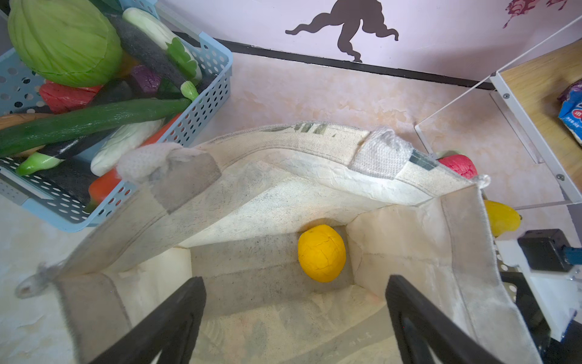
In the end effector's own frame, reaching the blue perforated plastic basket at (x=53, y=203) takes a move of 273 mm left, 46 mm down and 135 mm forward.
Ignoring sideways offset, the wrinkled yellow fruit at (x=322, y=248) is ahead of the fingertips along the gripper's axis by 146 mm.
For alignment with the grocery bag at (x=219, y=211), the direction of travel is left.
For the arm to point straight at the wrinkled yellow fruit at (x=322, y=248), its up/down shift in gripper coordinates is 125 mm down.
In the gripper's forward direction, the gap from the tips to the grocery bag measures 71 mm.
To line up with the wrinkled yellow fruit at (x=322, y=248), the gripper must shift right.
